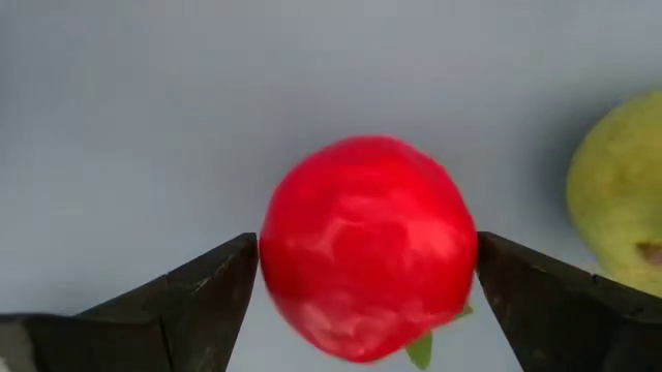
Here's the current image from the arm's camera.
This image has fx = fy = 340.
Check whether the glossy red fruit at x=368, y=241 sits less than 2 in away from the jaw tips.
Yes.
